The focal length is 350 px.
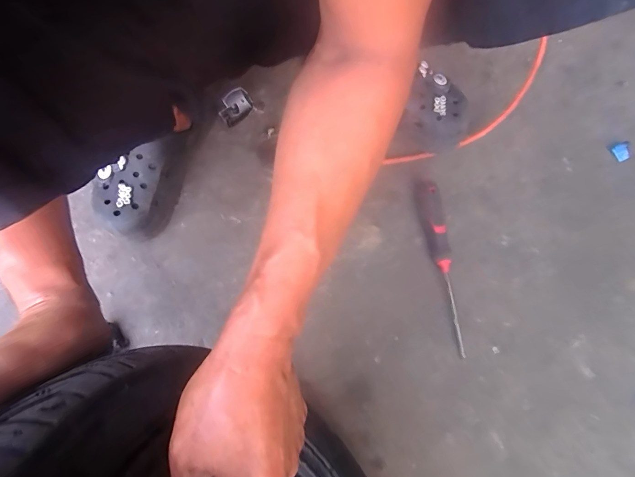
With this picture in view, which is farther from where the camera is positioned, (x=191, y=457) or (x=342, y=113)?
(x=342, y=113)

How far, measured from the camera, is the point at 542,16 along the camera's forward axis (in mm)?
179

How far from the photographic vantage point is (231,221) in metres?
0.498

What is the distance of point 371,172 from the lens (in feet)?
0.755

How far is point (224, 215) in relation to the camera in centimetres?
50.0

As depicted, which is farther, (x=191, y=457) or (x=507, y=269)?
(x=507, y=269)

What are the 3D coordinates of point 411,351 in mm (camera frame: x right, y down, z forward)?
(118, 141, 445)

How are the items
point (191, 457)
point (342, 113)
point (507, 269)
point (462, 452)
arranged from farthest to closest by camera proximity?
point (507, 269) → point (462, 452) → point (342, 113) → point (191, 457)

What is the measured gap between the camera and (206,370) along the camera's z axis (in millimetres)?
200

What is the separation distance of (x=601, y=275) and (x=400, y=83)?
42.7 cm

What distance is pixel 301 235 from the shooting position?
214 millimetres

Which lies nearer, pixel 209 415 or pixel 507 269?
pixel 209 415

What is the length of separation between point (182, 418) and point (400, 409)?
31.4 centimetres

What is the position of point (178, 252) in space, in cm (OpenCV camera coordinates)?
(-19.1, 1.9, 48.6)

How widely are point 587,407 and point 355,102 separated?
0.456 meters

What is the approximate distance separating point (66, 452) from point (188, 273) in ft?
1.084

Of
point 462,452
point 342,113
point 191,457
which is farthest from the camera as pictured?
point 462,452

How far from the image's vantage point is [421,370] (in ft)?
1.442

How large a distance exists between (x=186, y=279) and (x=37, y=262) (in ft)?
0.792

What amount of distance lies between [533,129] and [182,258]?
0.547 m

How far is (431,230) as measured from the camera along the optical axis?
466 millimetres

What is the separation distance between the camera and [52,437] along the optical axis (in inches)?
6.27

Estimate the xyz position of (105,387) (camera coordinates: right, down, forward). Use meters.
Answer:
(-0.115, 0.081, 0.194)
